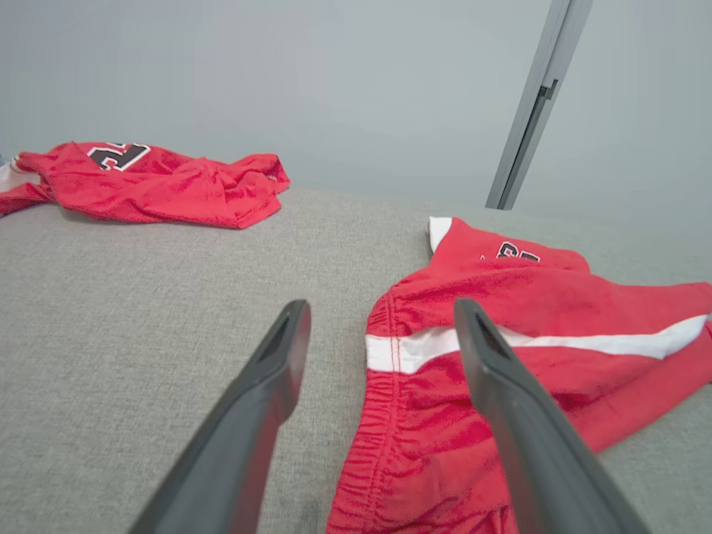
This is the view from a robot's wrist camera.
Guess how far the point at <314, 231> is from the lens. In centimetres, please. 34.6 cm.
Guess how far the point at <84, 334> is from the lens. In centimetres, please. 22.8 cm.
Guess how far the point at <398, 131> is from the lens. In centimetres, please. 66.2 cm.
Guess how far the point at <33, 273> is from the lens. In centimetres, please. 27.5 cm.
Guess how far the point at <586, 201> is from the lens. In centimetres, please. 74.1 cm.
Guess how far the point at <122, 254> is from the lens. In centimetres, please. 29.5 cm.
